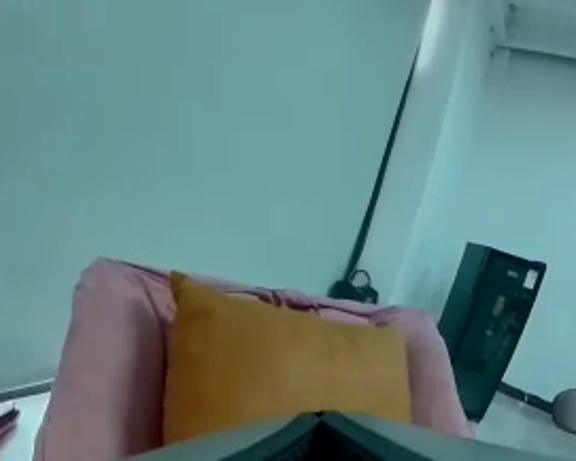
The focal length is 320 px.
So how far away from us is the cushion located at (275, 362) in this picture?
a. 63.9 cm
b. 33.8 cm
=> b
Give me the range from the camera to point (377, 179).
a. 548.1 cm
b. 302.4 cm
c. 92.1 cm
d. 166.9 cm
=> d
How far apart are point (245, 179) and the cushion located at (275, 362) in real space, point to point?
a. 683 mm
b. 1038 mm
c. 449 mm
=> a
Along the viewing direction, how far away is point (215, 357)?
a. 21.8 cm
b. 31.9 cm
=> b
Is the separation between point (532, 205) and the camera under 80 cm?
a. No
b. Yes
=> a
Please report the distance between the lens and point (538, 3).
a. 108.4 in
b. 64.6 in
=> b
